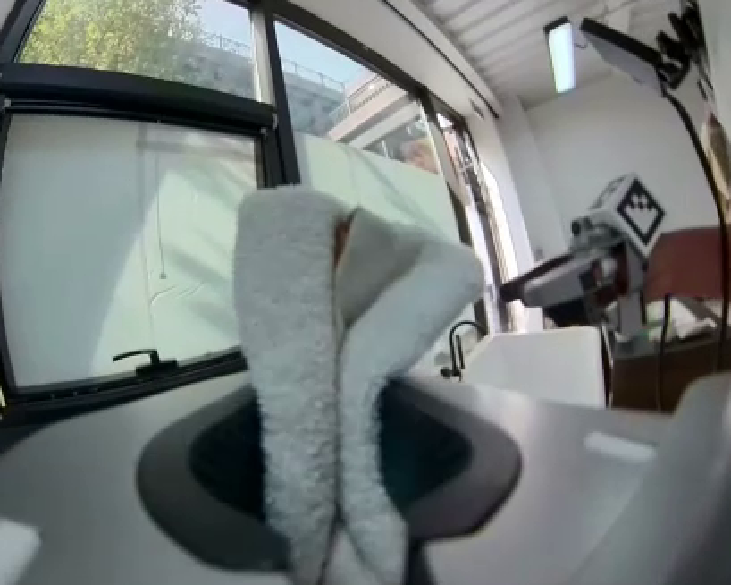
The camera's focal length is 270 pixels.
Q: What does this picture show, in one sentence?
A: A fluffy white cloth is held up close to the camera in a bright room with large windows and some robotic-looking equipment.
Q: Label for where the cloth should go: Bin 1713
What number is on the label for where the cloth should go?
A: Bin 1713
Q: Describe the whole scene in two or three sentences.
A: A fluffy white cloth hangs in front of the camera, above a grey surface with a dark, angular shape on it. Behind it are tall black-framed windows with frosted lower panes, and a tree and a building show through the clear upper panes. On the right there is mechanical equipment with a black-and-white marker cube, along with a white panel and a ceiling light.
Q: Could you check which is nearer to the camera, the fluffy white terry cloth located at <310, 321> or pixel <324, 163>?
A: The fluffy white terry cloth located at <310, 321>.
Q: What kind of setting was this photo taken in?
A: It was taken indoors, in a bright room with large black-framed windows.
